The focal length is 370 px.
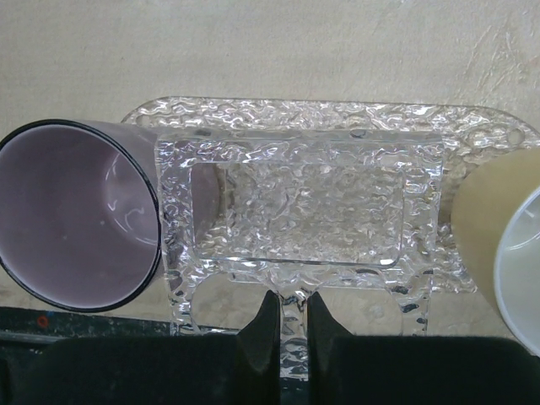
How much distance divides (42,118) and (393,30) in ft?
0.784

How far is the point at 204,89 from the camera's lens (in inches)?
9.35

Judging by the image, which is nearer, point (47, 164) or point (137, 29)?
point (47, 164)

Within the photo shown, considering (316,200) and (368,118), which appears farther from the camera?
(368,118)

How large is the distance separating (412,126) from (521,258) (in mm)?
103

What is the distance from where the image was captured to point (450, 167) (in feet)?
0.702

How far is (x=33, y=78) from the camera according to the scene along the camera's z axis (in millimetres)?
261

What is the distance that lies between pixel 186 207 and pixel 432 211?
86 millimetres

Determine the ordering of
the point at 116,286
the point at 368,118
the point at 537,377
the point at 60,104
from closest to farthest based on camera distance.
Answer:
the point at 537,377 → the point at 116,286 → the point at 368,118 → the point at 60,104

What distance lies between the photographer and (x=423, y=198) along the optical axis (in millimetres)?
119

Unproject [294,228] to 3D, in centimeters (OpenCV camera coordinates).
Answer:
(0.9, 0.9, 13.2)

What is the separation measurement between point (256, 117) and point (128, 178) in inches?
3.68

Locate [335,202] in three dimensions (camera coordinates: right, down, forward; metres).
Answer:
(0.023, 0.000, 0.127)

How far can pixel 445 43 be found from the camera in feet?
0.664

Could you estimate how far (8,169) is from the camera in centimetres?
17.8

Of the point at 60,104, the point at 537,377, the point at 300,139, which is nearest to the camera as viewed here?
the point at 537,377

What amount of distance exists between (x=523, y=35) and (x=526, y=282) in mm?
137

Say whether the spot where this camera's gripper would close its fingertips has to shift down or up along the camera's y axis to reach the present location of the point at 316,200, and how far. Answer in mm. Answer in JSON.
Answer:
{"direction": "up", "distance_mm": 39}

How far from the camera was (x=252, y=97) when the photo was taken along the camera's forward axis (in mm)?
232

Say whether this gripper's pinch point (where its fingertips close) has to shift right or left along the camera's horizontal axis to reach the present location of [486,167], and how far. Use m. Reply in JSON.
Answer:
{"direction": "right", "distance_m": 0.098}

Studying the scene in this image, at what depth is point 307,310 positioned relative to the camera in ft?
0.394

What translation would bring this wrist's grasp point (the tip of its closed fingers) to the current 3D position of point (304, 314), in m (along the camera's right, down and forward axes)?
(0.002, 0.003, -0.011)

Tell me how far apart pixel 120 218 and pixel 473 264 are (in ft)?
0.708

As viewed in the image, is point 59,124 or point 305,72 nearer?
point 59,124

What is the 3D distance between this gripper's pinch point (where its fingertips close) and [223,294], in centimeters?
13.0

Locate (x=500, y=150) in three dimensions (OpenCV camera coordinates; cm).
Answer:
(13.7, -3.1, 20.6)

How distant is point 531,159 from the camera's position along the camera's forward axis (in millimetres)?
137
